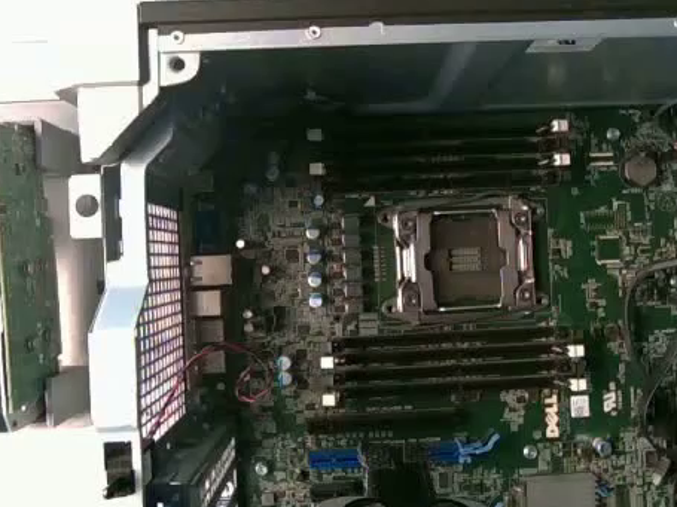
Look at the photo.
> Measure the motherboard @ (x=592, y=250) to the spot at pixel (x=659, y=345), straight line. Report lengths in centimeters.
Estimated: 7.2cm.
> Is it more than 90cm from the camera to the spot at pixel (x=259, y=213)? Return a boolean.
false
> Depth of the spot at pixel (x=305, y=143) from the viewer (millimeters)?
Somewhere near 358mm.
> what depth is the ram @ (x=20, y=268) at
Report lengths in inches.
I'd estimate 12.5in.
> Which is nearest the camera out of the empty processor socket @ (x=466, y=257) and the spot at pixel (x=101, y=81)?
Pretty sure it's the spot at pixel (x=101, y=81).
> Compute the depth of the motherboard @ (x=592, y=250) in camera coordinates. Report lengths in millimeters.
357mm, roughly.
